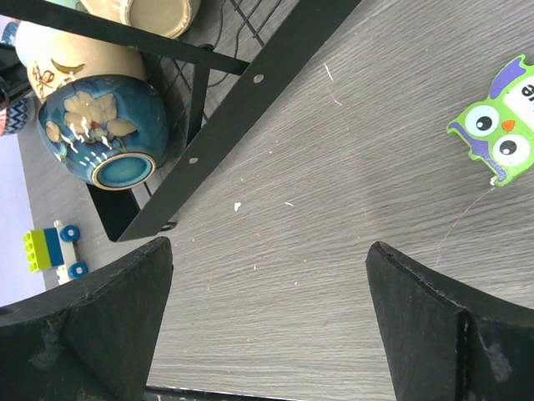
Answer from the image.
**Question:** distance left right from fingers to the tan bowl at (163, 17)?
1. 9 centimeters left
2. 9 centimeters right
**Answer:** 1. 9 centimeters left

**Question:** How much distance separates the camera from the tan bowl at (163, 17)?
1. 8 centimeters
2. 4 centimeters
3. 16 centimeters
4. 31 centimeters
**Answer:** 4. 31 centimeters

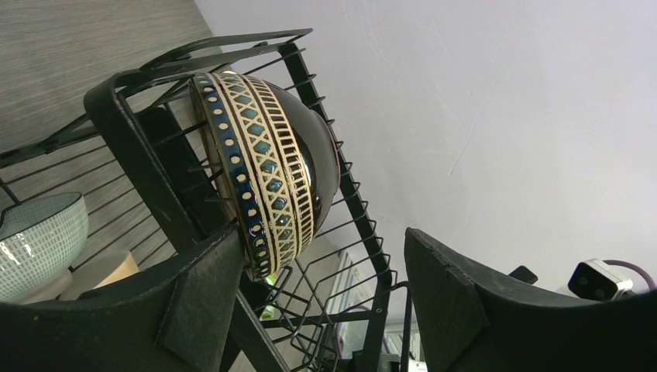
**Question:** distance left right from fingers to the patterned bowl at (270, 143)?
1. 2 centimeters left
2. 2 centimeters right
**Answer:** 1. 2 centimeters left

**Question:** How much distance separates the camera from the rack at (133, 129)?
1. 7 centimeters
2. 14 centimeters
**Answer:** 2. 14 centimeters

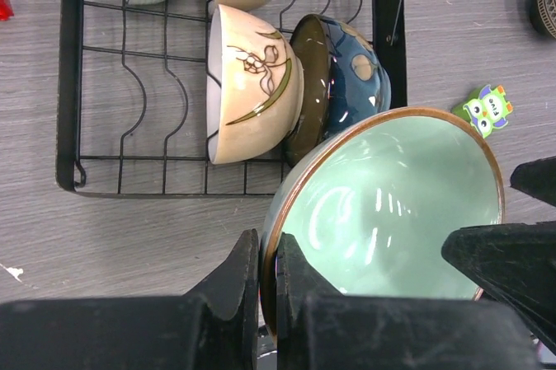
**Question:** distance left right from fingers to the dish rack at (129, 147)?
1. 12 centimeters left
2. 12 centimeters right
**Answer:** 1. 12 centimeters left

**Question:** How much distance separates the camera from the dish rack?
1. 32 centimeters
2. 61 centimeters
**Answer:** 1. 32 centimeters

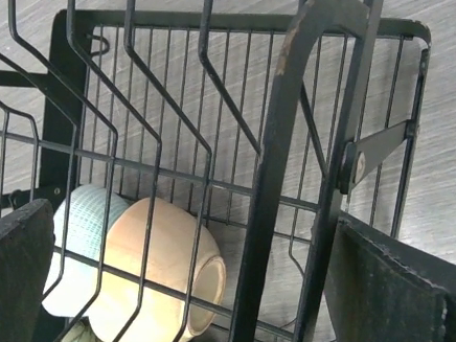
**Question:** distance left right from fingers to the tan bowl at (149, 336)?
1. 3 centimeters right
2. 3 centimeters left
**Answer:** 2. 3 centimeters left

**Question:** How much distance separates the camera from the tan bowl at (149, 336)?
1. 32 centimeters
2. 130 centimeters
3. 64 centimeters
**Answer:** 1. 32 centimeters

